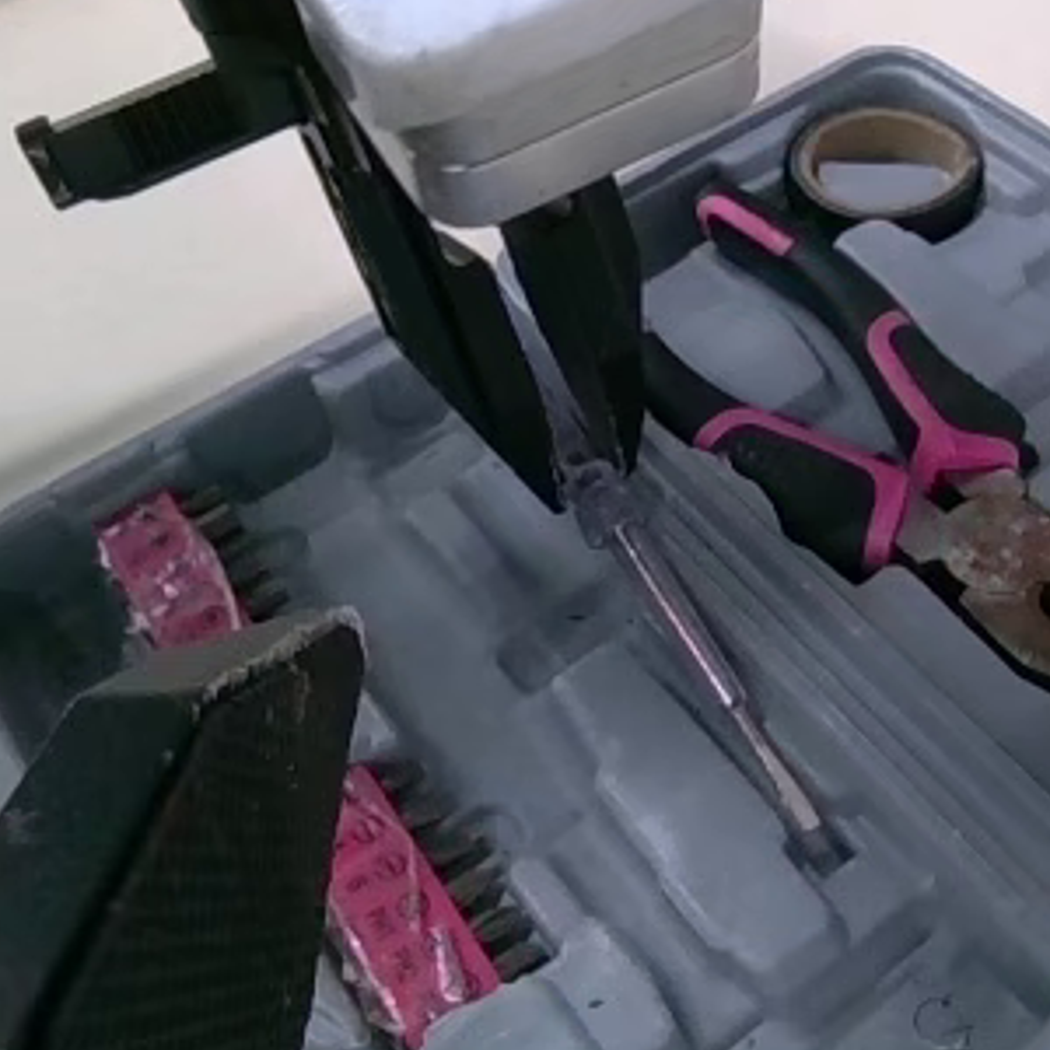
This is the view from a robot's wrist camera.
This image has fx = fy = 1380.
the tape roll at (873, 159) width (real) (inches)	1.7
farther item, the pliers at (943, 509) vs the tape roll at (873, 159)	tape roll
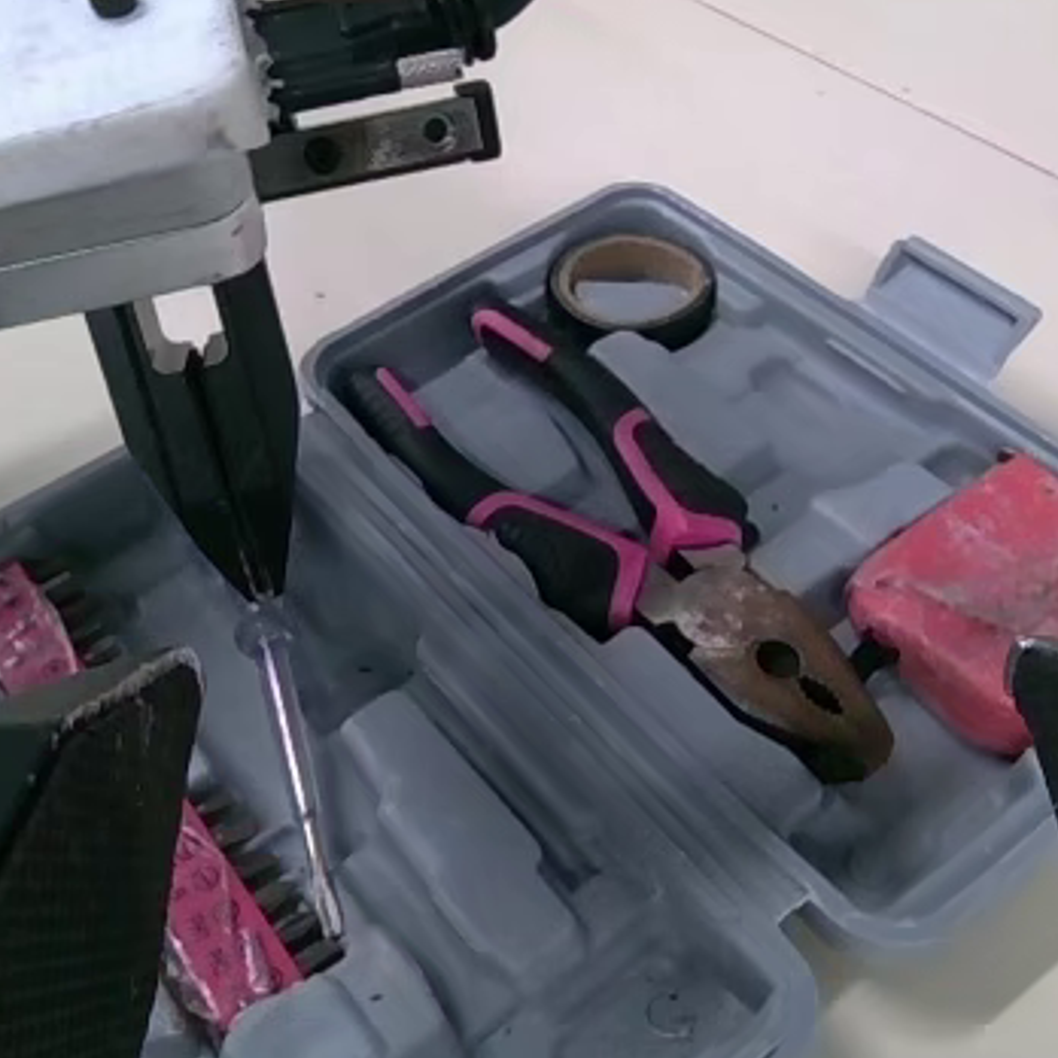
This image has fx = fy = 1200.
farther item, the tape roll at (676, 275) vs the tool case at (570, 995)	tape roll
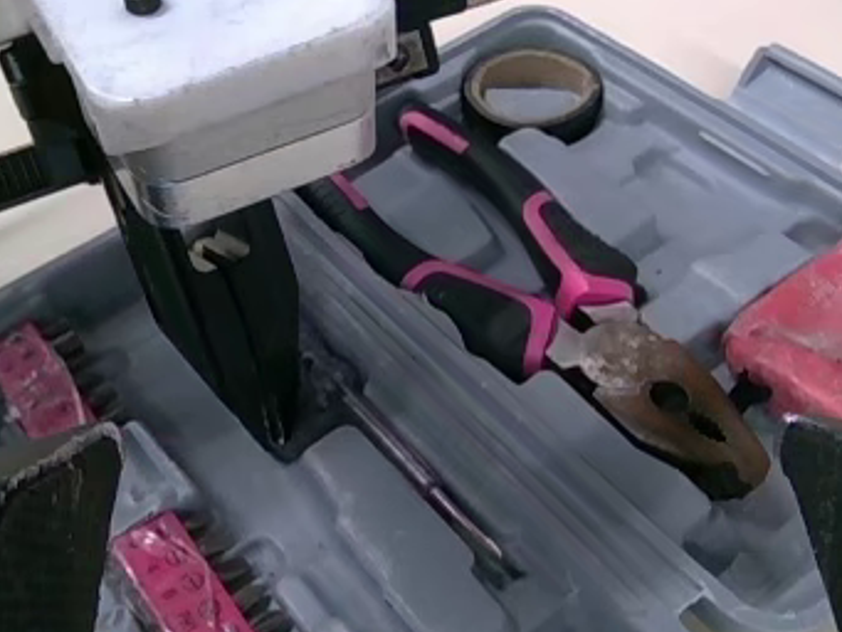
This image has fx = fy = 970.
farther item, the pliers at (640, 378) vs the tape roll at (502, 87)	tape roll
